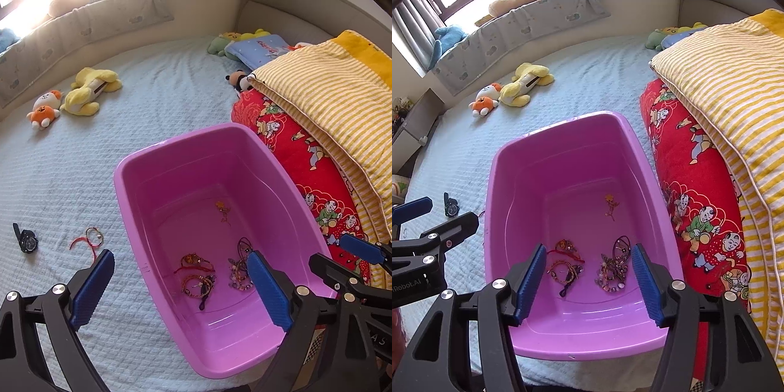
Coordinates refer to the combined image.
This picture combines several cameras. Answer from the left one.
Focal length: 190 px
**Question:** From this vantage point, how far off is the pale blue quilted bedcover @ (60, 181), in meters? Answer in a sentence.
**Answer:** The pale blue quilted bedcover @ (60, 181) sits 0.445 meters from the camera.

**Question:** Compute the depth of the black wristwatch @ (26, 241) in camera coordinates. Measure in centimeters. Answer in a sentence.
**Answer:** Looking through the camera, the black wristwatch @ (26, 241) is about 32.8 centimeters away.

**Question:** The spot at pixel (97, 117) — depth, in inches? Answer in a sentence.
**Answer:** The range from the camera to the spot at pixel (97, 117) is 21.6 inches.

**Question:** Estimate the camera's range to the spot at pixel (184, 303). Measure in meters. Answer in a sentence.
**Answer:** The distance from the camera to the spot at pixel (184, 303) is 0.340 meters.

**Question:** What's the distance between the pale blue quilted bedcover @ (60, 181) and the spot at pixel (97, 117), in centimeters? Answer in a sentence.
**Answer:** The segment joining the pale blue quilted bedcover @ (60, 181) and the spot at pixel (97, 117) has a length of 26.4 centimeters.

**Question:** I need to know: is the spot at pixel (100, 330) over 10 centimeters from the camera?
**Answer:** Yes.

